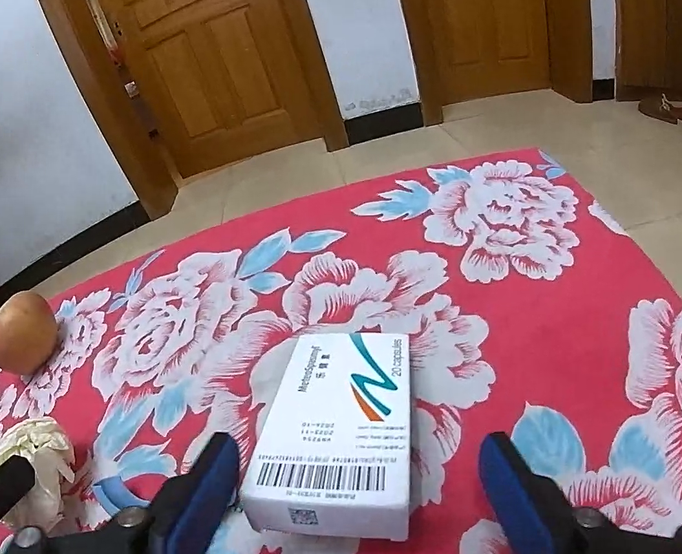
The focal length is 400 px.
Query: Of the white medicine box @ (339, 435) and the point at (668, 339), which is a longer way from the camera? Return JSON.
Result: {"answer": "point at (668, 339)"}
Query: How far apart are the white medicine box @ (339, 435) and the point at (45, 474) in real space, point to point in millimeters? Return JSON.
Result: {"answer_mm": 155}
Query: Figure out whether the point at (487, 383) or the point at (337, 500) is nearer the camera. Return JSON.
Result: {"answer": "point at (337, 500)"}
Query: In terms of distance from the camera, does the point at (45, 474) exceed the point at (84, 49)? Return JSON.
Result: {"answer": false}
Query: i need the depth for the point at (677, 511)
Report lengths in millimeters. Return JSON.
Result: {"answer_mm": 89}
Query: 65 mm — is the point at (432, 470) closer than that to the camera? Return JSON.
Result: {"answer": false}
